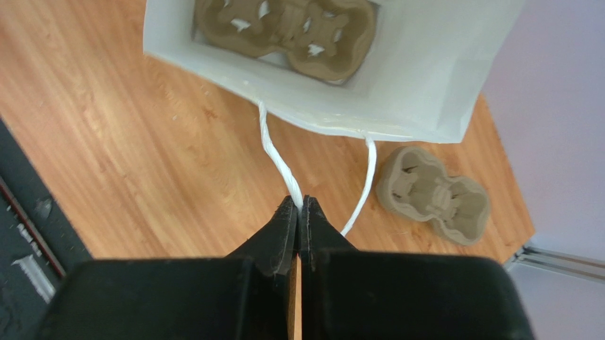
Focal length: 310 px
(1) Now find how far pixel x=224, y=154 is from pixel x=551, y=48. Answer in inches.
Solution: 21.0
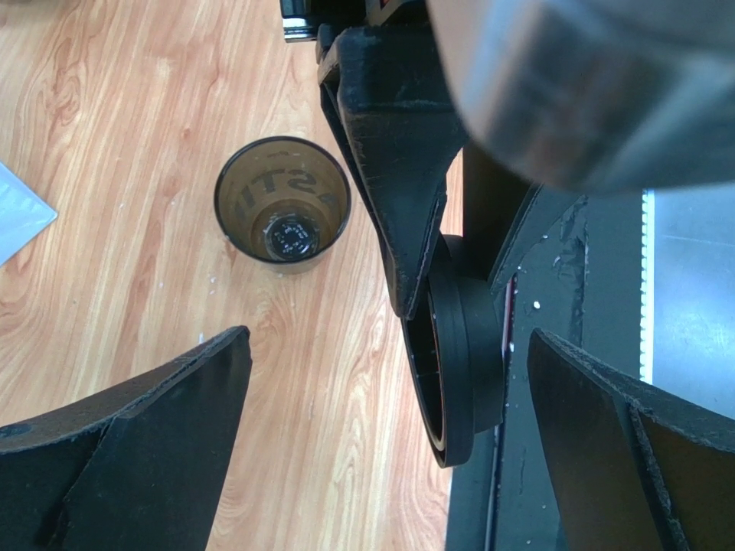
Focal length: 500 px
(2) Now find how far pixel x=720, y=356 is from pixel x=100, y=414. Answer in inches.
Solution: 19.8
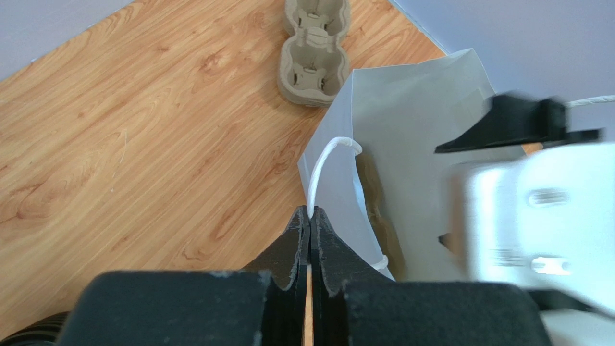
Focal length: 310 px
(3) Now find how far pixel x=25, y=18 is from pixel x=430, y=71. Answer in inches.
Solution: 18.6
